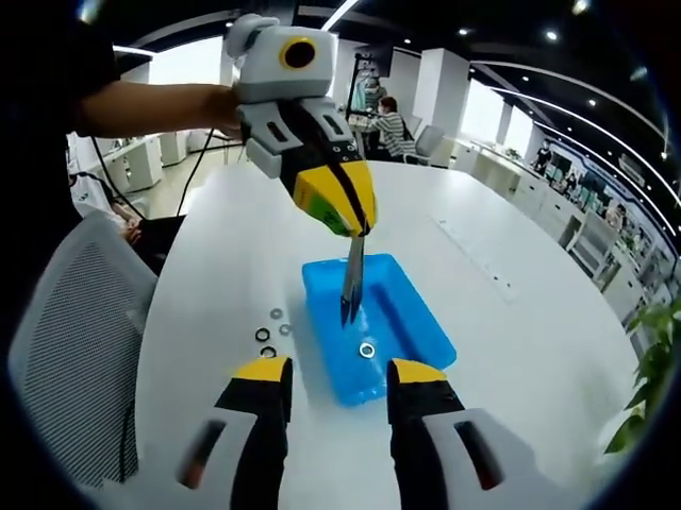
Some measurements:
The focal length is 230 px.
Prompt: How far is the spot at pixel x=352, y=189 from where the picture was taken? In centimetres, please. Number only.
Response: 13.3

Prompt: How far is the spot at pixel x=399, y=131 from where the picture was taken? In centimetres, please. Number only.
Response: 206.5

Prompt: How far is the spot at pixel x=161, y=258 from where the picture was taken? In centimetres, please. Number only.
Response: 67.7

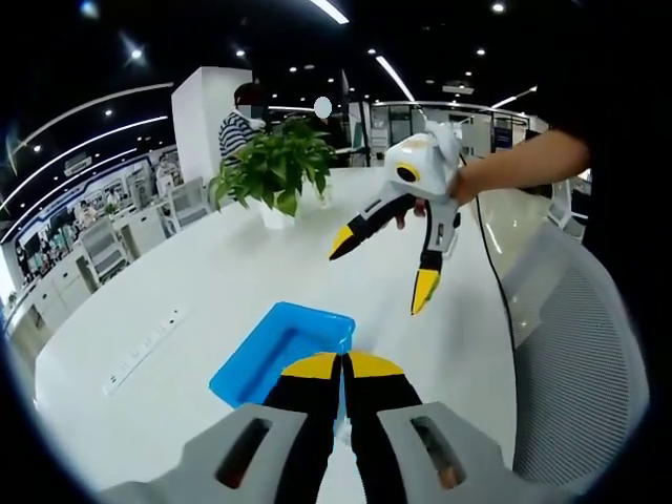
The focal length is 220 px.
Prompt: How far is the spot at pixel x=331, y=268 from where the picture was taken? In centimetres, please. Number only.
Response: 47.6

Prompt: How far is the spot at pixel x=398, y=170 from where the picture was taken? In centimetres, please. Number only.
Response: 21.8

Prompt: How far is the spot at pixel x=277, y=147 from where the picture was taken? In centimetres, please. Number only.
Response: 56.3

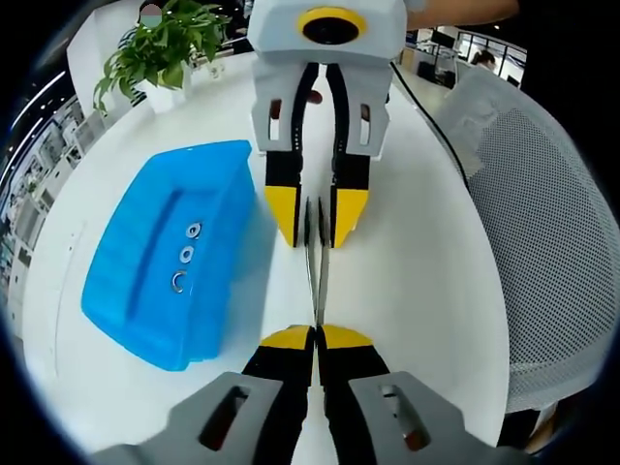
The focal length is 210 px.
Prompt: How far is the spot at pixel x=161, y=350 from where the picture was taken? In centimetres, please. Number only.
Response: 7.5

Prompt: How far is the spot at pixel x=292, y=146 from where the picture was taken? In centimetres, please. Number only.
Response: 11.6

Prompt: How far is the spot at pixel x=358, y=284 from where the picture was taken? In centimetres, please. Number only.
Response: 13.9

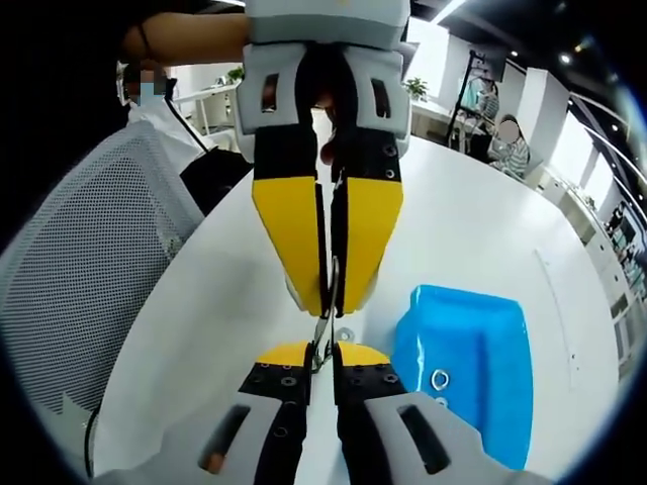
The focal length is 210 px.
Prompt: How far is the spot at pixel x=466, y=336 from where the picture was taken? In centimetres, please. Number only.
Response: 16.0

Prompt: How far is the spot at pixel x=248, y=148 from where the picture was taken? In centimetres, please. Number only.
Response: 7.1

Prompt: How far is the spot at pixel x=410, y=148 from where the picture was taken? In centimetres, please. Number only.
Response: 50.5

